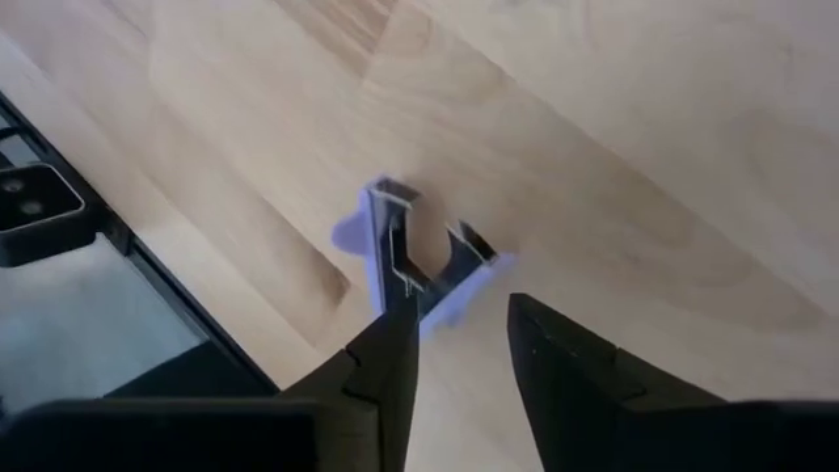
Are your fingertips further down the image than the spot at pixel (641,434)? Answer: no
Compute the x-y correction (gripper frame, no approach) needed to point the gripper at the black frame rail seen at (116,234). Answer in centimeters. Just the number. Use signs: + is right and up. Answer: -18.6, -2.7
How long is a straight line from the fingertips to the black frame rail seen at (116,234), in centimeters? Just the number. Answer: 23.0
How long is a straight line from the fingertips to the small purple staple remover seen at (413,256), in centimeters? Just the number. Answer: 4.3
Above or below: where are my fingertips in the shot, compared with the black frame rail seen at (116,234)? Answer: below
